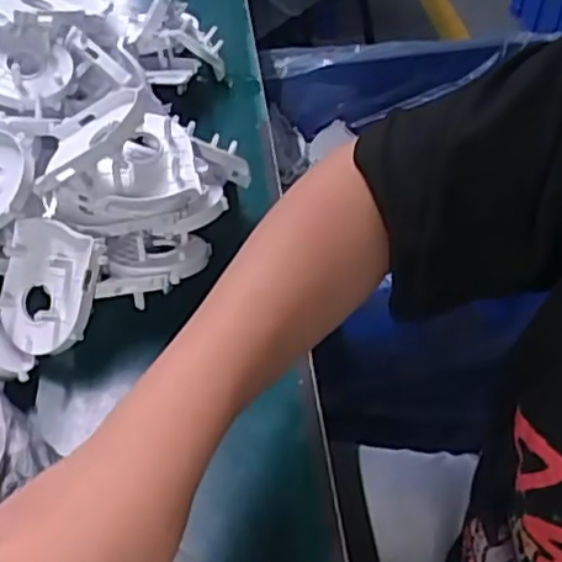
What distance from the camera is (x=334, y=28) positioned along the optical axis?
148.3 cm

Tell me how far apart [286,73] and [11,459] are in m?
0.669

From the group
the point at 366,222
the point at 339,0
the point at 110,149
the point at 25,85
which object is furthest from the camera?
the point at 339,0

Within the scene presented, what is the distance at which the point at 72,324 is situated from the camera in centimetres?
45.4

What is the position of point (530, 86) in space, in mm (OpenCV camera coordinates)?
(106, -83, 315)

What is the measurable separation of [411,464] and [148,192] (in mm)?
310

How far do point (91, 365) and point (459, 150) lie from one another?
0.273m

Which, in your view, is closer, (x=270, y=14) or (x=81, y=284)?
(x=81, y=284)

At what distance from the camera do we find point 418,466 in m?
0.602

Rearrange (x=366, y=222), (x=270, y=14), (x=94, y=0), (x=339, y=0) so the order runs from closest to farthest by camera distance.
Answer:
(x=366, y=222) < (x=94, y=0) < (x=270, y=14) < (x=339, y=0)

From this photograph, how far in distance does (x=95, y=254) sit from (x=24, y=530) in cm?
20.7

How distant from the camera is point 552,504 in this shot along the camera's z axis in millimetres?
293

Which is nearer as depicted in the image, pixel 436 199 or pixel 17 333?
pixel 436 199

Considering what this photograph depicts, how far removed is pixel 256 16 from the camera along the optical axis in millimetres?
1246

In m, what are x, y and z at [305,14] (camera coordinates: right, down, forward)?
(0.044, -0.484, 1.348)

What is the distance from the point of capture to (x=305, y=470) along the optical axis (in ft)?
1.412

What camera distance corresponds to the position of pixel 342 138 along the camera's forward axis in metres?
1.036

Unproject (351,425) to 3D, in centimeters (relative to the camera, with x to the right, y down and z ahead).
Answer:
(8.0, 16.3, 84.1)

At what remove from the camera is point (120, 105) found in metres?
0.476

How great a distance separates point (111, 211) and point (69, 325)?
0.249 ft

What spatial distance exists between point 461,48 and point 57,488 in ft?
2.759

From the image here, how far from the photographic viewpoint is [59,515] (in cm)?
27.8

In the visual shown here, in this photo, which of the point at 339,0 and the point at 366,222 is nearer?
the point at 366,222
